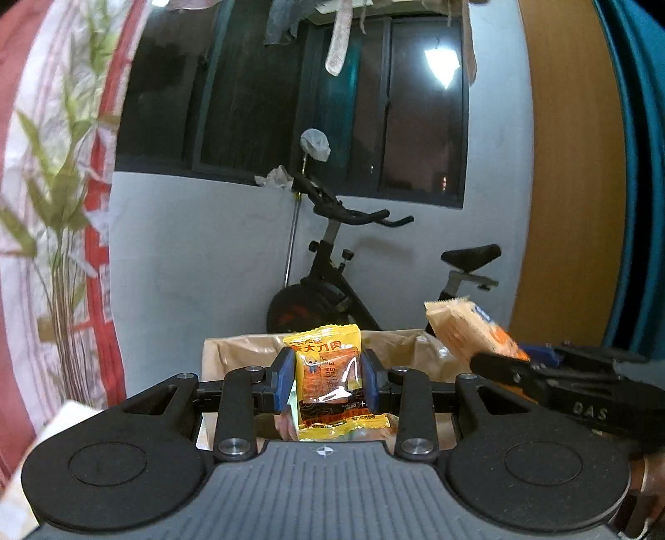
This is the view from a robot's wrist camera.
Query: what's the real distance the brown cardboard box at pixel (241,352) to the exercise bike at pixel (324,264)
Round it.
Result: 104 cm
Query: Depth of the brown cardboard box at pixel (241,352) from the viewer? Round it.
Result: 36 cm
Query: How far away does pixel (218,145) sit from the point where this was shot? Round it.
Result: 135 cm
